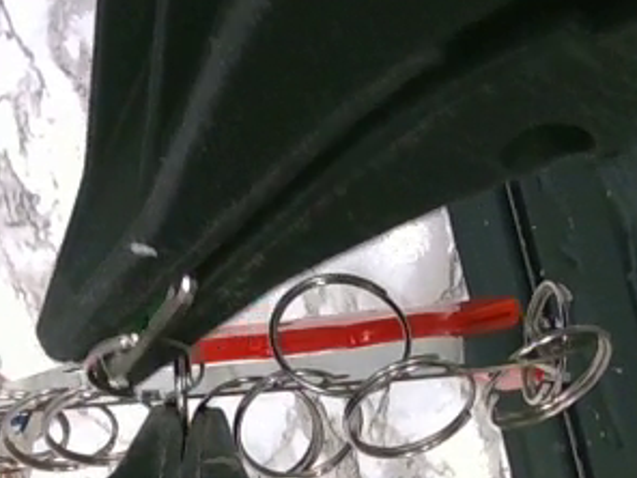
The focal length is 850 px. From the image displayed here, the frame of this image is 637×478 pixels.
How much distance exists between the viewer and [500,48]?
3.06 inches

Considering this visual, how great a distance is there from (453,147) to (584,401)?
36.1 centimetres

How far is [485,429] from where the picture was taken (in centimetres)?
41.3

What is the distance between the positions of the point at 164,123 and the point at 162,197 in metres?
0.015

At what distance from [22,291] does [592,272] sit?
0.279 m

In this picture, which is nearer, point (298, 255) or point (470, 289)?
point (298, 255)

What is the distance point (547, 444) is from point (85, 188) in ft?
1.124

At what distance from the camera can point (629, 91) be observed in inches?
3.10

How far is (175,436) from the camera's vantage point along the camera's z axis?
125mm

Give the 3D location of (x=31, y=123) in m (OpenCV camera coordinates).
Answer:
(-0.142, -0.057, 0.411)

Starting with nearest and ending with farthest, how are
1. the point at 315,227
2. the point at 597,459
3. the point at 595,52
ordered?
the point at 595,52
the point at 315,227
the point at 597,459

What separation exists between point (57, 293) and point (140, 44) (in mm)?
39

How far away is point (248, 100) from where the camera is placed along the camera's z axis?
84 millimetres

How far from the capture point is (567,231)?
432 mm

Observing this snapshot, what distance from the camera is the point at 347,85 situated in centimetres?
8.2

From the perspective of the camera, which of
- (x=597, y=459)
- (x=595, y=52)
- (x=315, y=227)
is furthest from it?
(x=597, y=459)

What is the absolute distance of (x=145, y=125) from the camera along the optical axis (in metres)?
0.117

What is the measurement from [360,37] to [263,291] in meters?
0.042

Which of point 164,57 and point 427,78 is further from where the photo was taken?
point 164,57

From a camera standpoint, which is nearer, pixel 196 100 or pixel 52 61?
pixel 196 100

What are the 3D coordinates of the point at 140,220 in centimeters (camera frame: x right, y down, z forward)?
(-2.1, -0.2, 9.9)

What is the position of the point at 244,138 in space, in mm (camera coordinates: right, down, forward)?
(-8, -10, 88)

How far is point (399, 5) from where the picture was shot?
0.073 meters
